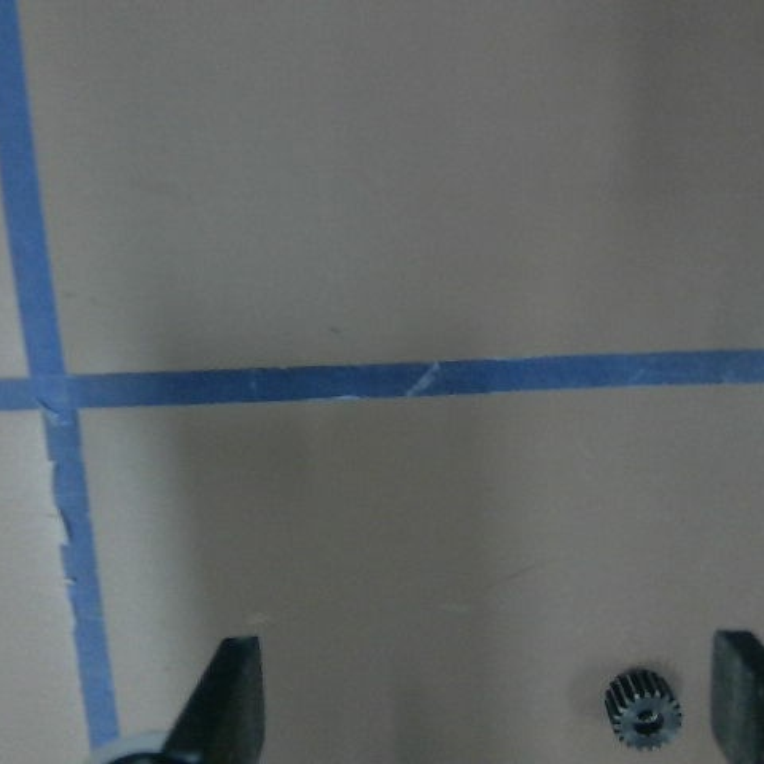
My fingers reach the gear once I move 56 millimetres to the right, 53 millimetres down and 66 millimetres forward.
